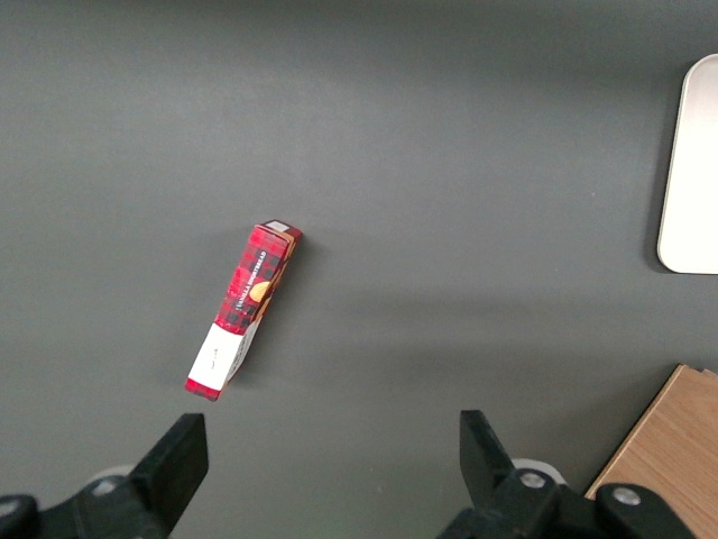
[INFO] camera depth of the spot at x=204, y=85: 52.3 cm
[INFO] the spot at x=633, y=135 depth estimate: 54.1 cm
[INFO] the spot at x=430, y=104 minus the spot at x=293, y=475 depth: -8.9 cm
